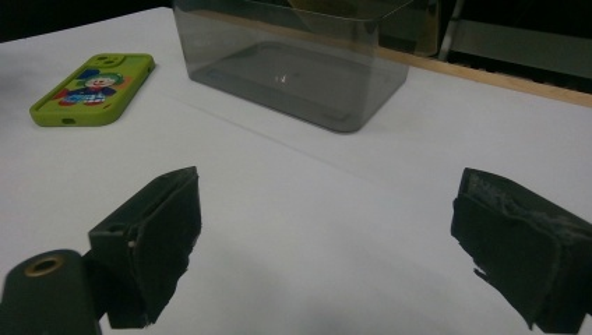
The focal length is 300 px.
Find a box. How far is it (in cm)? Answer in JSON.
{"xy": [282, 52], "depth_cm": 26.1}
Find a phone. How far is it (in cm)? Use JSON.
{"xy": [87, 101], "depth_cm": 29.7}
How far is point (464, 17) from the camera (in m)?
1.425
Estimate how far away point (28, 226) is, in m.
0.196
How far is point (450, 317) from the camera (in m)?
0.155
